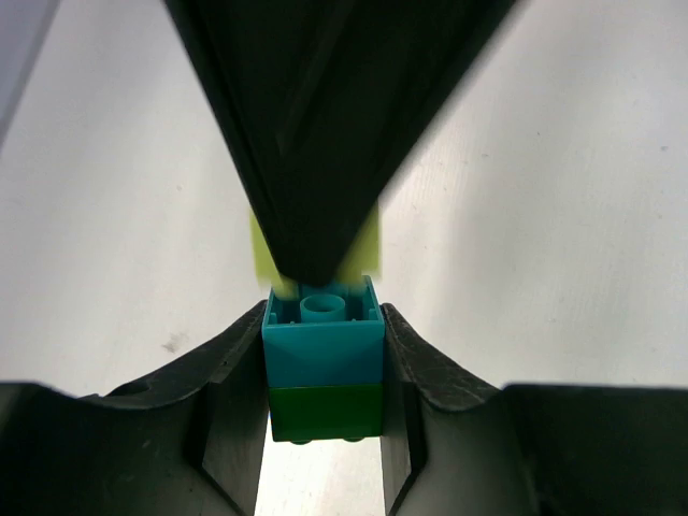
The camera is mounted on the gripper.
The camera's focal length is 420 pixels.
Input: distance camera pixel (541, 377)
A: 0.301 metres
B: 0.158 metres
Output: A
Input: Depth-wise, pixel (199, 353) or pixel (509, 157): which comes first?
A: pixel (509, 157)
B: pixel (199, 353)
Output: B
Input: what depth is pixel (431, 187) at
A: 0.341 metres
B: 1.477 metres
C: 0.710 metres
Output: A
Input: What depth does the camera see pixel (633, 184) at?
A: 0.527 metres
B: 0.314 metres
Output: B
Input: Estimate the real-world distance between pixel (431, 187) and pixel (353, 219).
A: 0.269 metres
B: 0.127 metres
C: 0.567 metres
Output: A
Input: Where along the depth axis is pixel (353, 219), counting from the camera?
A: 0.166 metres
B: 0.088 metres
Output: B
